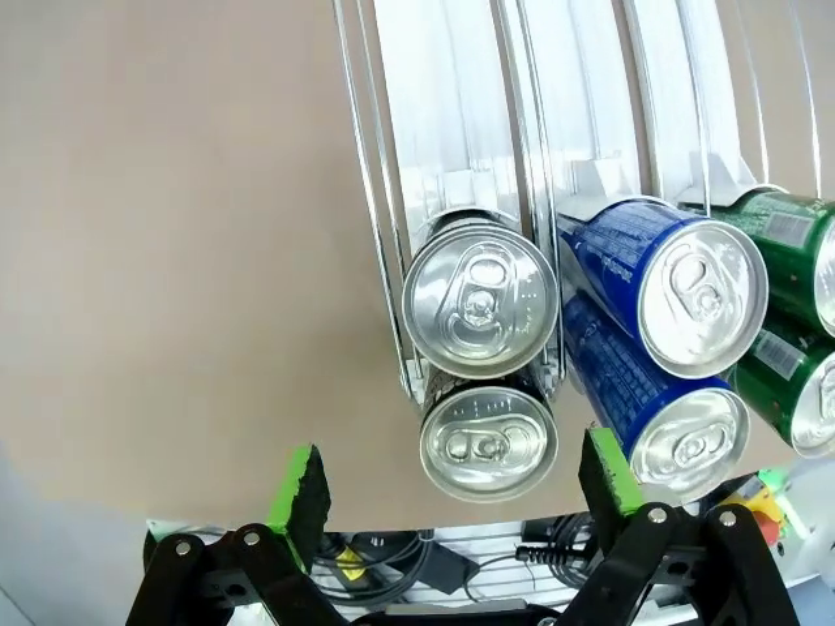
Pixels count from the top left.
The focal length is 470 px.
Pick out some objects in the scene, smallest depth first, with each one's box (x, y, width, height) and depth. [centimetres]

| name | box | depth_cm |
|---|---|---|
| blue soda can | [558, 198, 210, 180] | 13.2 |
| green soda can | [711, 190, 124, 146] | 13.6 |
| blue soda can | [564, 287, 186, 215] | 14.5 |
| green soda can | [728, 313, 107, 145] | 14.8 |

